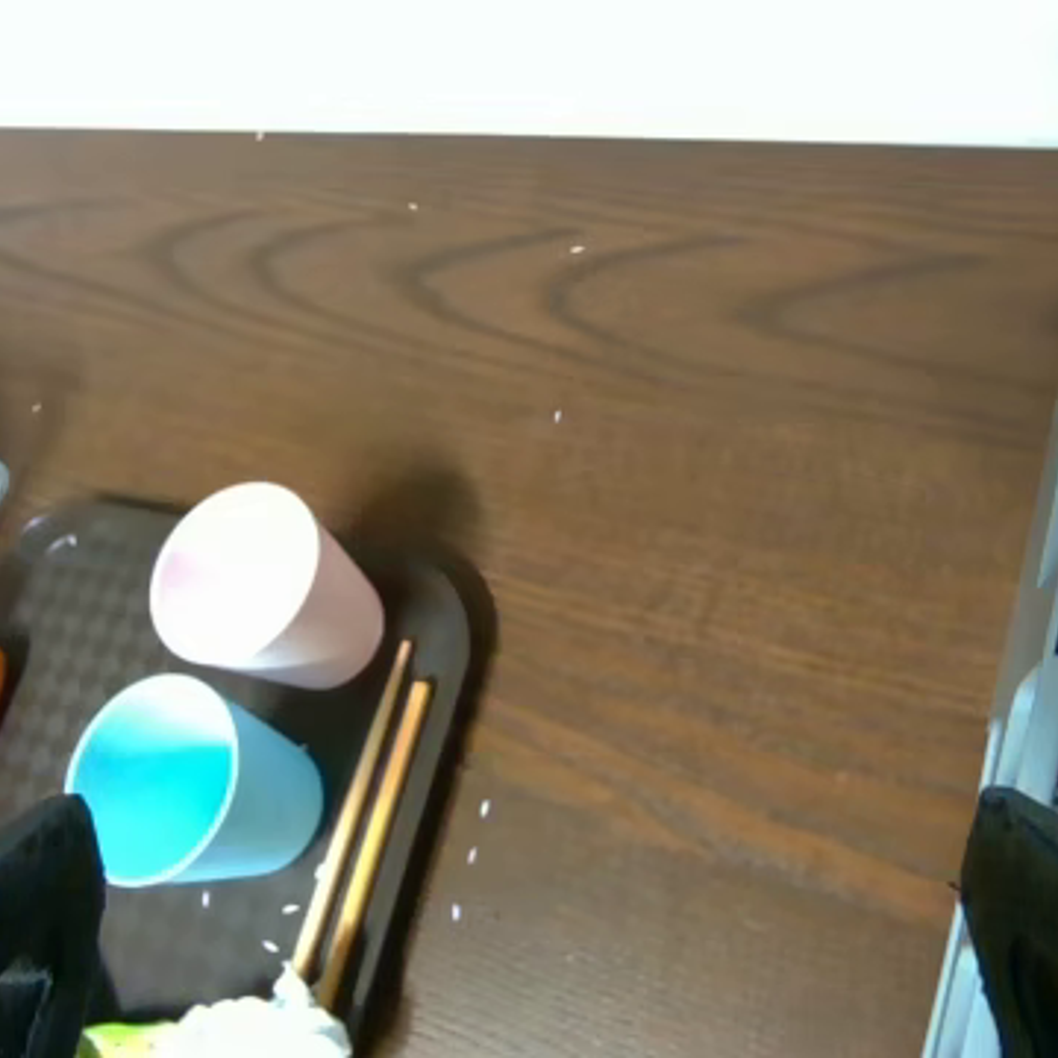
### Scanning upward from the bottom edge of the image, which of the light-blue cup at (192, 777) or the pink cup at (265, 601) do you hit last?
the pink cup

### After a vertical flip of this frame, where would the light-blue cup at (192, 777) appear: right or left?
left

